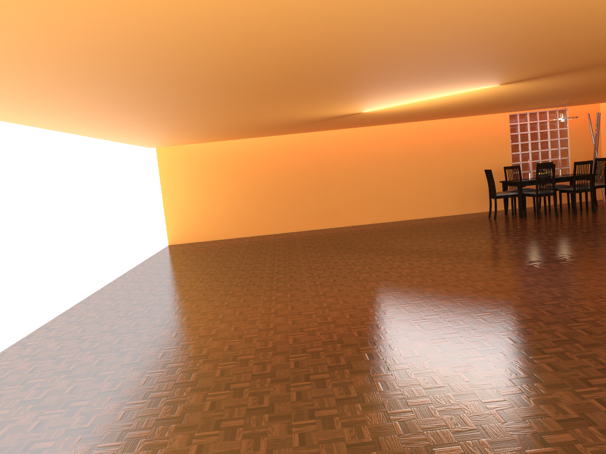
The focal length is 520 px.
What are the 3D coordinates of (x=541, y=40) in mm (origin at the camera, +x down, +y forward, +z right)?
(-1120, 3149, 1429)

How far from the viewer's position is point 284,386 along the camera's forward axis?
8.80ft

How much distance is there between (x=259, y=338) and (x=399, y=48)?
2.02 metres

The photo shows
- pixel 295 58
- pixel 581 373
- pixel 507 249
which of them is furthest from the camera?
pixel 507 249

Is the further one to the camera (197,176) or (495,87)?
(197,176)

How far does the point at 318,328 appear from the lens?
3595 mm

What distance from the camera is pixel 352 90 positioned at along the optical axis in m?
4.42

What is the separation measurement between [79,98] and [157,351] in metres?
1.77

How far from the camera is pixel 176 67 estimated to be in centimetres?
286

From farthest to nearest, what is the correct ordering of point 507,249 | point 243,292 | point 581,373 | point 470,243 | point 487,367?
point 470,243 > point 507,249 > point 243,292 > point 487,367 > point 581,373

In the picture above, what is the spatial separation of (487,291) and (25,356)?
11.3 ft

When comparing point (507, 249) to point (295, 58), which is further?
point (507, 249)

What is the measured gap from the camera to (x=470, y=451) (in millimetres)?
1928

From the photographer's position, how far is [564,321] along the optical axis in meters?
3.24

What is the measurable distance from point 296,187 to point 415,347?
656 cm

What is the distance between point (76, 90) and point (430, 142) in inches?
285

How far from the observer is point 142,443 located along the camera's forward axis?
225 centimetres

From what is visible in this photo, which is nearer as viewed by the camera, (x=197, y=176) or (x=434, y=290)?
(x=434, y=290)

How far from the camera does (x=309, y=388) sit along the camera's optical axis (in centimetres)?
263

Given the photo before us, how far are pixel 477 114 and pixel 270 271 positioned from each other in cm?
489

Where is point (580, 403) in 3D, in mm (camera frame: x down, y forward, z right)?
(741, 2202, 1166)

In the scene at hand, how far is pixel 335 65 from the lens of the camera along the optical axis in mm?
3287

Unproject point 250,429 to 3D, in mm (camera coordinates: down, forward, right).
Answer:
(876, 2269, -226)
